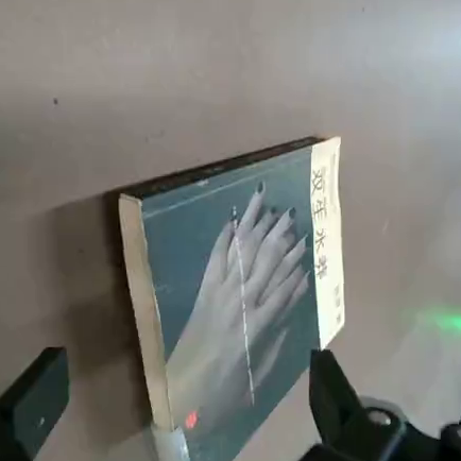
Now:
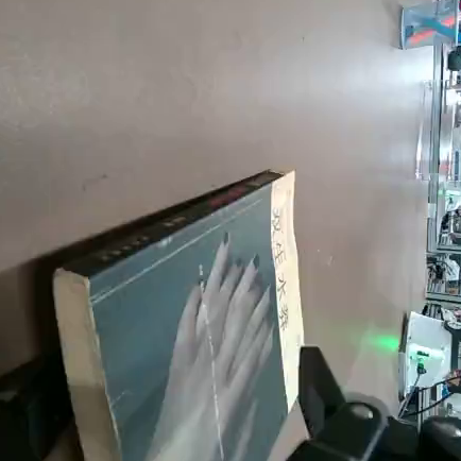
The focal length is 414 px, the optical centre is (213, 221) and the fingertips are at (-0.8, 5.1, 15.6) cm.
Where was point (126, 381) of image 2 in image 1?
[167, 278]
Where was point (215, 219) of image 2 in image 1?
[249, 170]
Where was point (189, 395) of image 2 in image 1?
[219, 306]
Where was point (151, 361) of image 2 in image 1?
[187, 271]
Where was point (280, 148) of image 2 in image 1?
[330, 116]
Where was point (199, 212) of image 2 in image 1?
[235, 164]
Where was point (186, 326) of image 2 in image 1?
[219, 252]
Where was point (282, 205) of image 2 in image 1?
[324, 167]
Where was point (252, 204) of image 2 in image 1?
[289, 162]
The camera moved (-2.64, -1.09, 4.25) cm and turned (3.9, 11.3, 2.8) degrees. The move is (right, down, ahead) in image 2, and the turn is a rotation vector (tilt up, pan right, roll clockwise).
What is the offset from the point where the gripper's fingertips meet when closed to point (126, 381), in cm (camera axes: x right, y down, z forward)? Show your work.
In image 1: (167, 278)
Lens distortion: small
Without the rotation = (167, 278) rotated by (-3.9, -11.3, -2.8) degrees = (84, 315)
Parallax in y = 315 - 381 = -66 px
Pixels from centre = 315 - 221 = 94 px
Depth = (focal length * move down - pixels from centre * move ahead) / parallax = (414 * (-1.09) - 94 * 4.25) / (-66) = (-451.26 - 399.5) / (-66) = -850.76 / (-66) = 12.9 cm
Right of the camera = (x - centre x) * depth / focal length = (126 - 213) * 12.9 / 414 = -2.7 cm
Down from the camera = (y - centre y) * depth / focal length = (381 - 221) * 12.9 / 414 = 5.0 cm
From the fingertips = (right, down, depth) - fingertips = (-2.7, 5.0, 12.9) - (-0.8, 5.1, 15.6) = (-1.9, -0.1, -2.7) cm
If I closed now, would that point be between the fingertips? maybe
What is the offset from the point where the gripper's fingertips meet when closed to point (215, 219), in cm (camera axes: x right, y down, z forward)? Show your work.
In image 1: (249, 170)
Lens distortion: small
Without the rotation = (249, 170) rotated by (-3.9, -11.3, -2.8) degrees = (165, 199)
Parallax in x = 165 - 215 = -50 px
Pixels from centre = 165 - 213 = -48 px
Depth = (focal length * move right - pixels from centre * move ahead) / parallax = (414 * (-2.64) - (-48) * 4.25) / (-50) = (-1092.96 - (-204)) / (-50) = -888.96 / (-50) = 17.8 cm
Right of the camera = (x - centre x) * depth / focal length = (215 - 213) * 17.8 / 414 = 0.1 cm
Down from the camera = (y - centre y) * depth / focal length = (219 - 221) * 17.8 / 414 = -0.1 cm
From the fingertips = (right, down, depth) - fingertips = (0.1, -0.1, 17.8) - (-0.8, 5.1, 15.6) = (0.9, -5.2, 2.2) cm
If I closed now, would that point be between the fingertips? no
